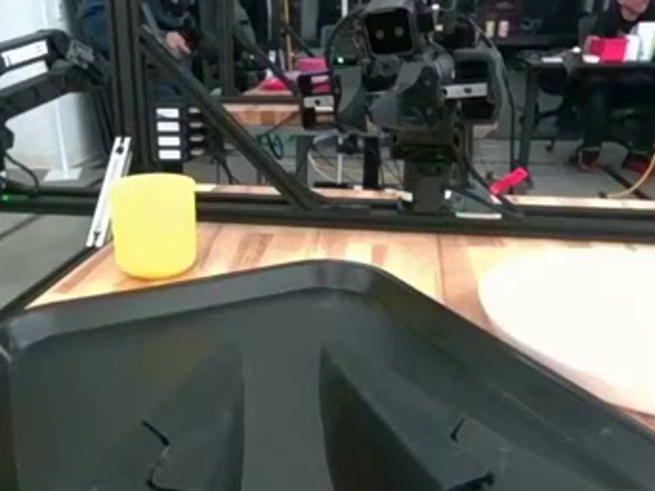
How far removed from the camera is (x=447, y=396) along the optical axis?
16.62 inches

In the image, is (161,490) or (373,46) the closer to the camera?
(161,490)

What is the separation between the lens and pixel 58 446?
1.150 ft

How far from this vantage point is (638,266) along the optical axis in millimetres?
651

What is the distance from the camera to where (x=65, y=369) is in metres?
0.43

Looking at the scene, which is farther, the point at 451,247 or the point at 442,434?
the point at 451,247

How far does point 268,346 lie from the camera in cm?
47.7

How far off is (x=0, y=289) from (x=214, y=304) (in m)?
2.27

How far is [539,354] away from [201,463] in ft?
1.47

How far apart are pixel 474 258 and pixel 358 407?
0.61 meters

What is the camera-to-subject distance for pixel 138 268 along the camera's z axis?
59.1 cm

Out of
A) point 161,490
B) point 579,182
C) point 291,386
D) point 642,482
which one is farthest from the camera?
point 579,182

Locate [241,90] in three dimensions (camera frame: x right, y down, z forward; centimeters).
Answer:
(-28.3, -49.9, 200.7)

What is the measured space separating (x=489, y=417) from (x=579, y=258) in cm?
32.0

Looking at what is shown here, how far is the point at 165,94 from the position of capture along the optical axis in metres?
0.80

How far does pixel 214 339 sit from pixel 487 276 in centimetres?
26.6

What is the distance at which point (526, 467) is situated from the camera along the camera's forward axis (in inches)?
2.65

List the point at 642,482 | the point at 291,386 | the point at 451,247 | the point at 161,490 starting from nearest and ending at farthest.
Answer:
the point at 161,490 < the point at 642,482 < the point at 291,386 < the point at 451,247

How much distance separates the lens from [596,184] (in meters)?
3.63

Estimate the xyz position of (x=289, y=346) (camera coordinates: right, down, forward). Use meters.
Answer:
(-0.031, 0.078, 0.479)

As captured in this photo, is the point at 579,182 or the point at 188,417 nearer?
the point at 188,417

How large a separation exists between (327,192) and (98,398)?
19.34 inches

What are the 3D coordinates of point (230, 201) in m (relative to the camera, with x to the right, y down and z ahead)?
(-0.130, -0.058, 0.813)
